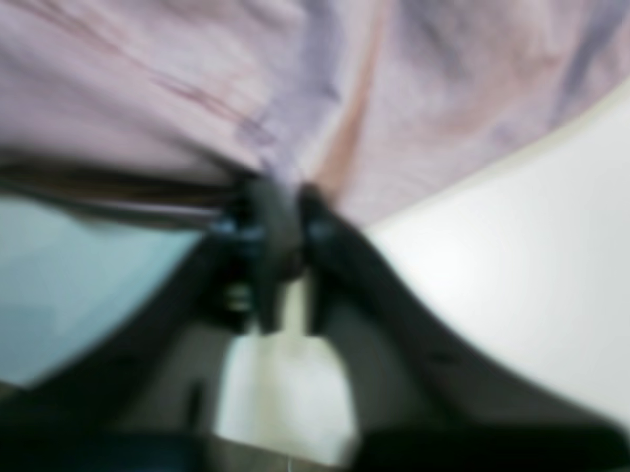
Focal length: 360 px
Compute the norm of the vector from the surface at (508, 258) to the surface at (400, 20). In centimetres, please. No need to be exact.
about 9cm
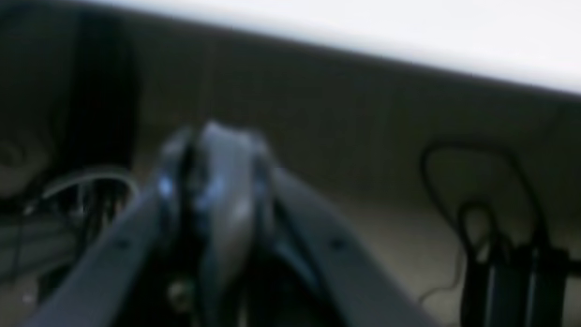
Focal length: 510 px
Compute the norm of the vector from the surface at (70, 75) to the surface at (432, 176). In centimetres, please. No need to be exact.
about 64cm
